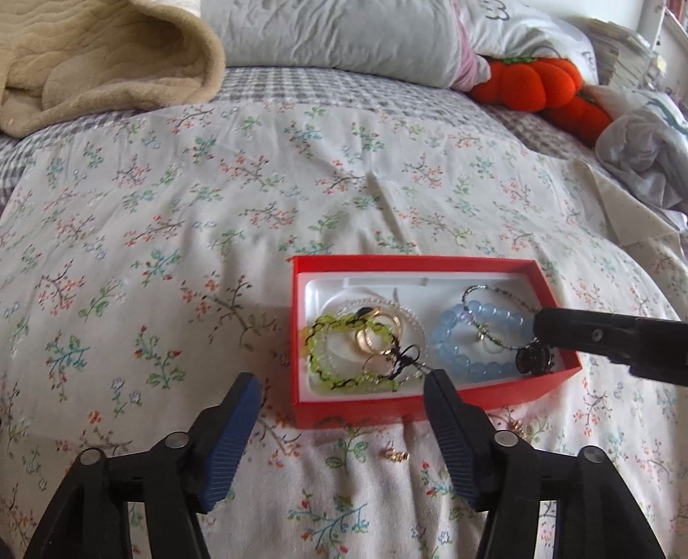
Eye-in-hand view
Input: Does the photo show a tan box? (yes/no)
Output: no
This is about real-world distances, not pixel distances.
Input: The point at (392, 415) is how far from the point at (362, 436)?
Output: 3.1cm
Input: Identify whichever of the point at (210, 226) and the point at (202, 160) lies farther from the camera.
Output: the point at (202, 160)
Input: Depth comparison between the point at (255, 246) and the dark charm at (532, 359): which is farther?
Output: the point at (255, 246)
